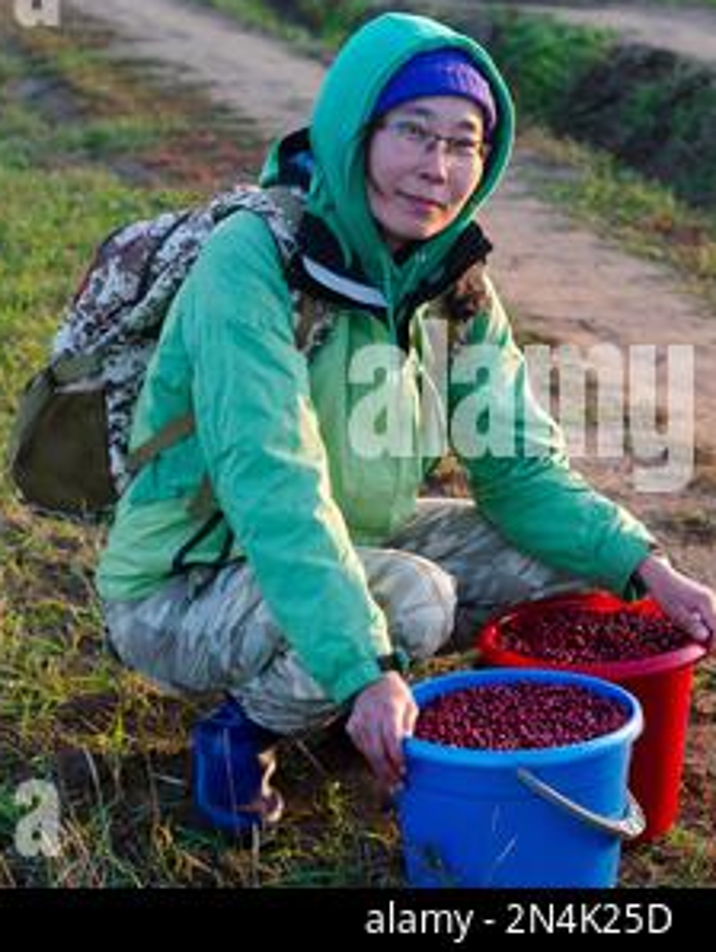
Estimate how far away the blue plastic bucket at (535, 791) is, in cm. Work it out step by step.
Edge pixels: (397, 814), (642, 816)
Real size ≈ 33.7 cm
Apparent size = √((642 − 397)² + (816 − 814)²) = 245 px
Focal length ≈ 1970 px
Distance from the camera = focal length × real size ÷ apparent size = 1970 × 33.7 ÷ 245 = 271.0 cm
